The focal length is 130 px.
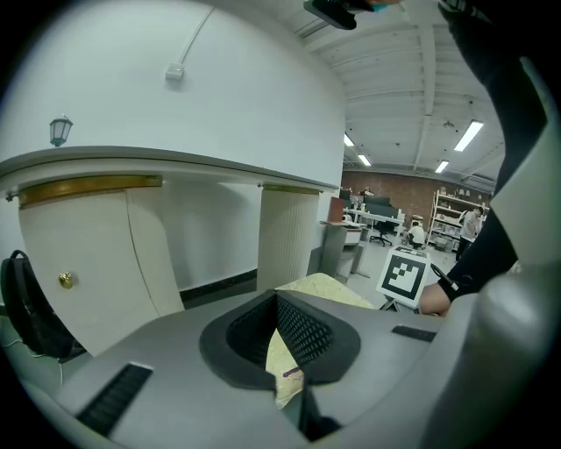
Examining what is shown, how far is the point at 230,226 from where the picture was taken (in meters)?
0.80

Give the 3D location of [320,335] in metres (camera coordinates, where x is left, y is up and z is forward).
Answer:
(-0.025, -0.063, 0.060)

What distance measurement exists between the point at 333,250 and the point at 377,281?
33.98 inches

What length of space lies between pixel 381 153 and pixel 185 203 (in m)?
5.50

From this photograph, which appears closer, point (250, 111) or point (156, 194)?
point (156, 194)

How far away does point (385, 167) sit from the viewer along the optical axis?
4.40 m

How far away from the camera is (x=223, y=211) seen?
0.75m

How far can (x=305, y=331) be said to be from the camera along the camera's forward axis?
0.229ft

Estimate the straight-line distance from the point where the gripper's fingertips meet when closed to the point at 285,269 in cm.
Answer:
51.3

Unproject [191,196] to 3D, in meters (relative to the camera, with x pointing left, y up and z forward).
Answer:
(0.446, 0.146, 0.609)

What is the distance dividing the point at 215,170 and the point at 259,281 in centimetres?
64.1

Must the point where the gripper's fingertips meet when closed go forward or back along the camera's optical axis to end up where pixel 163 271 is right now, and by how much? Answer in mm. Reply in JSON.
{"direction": "forward", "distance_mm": 171}

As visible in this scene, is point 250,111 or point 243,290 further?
point 243,290

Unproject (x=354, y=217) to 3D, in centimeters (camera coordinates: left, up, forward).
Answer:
(-233.4, 20.9, 364.6)

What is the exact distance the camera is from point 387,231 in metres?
2.99

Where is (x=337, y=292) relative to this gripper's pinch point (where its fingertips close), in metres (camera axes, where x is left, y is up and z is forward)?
(-0.176, -0.152, 0.244)

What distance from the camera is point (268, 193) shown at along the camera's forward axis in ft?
1.81

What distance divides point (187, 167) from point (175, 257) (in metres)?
0.67

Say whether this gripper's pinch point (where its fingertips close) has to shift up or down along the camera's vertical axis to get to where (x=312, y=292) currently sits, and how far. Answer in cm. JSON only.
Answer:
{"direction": "down", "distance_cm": 14.6}

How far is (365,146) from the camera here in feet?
11.11

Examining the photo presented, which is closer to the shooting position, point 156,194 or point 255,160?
point 156,194

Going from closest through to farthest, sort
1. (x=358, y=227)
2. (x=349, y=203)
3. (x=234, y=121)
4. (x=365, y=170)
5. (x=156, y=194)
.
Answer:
(x=156, y=194) → (x=234, y=121) → (x=358, y=227) → (x=349, y=203) → (x=365, y=170)

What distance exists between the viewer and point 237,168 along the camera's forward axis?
0.805 ft

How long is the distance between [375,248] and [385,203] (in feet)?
3.77

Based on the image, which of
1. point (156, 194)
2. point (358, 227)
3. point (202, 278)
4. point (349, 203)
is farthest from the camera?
point (349, 203)

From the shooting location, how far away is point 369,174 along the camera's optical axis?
485.6cm

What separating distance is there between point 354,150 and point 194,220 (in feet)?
16.61
